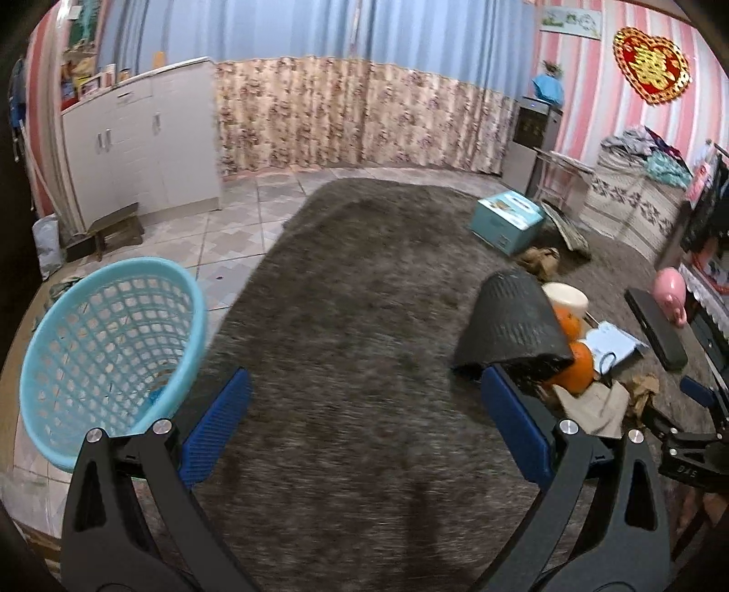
Operator: Is the shaggy brown rug at (x=346, y=318) set back farther from the camera than the spot at (x=444, y=507)? Write 1 for yes and 0 for no.
Robot: 1
Operator: Estimate the camera's range to the spot at (x=425, y=163). Report lengths in centimeters. Roughly is fine.
Robot: approximately 246 cm
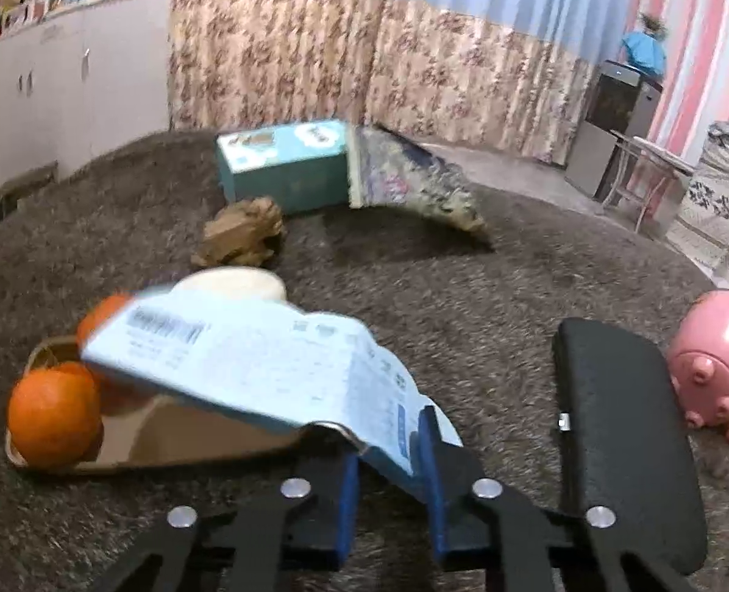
Operator: Is the teal box at (x=290, y=162) set back farther from the camera than the spot at (x=306, y=98)? Write 1 for yes and 0 for no.
Robot: 0
Operator: Estimate the camera's range to the flattened pale blue paper package at (x=265, y=363). Report lengths in centimeters. Roughly is fine.
Robot: approximately 10 cm
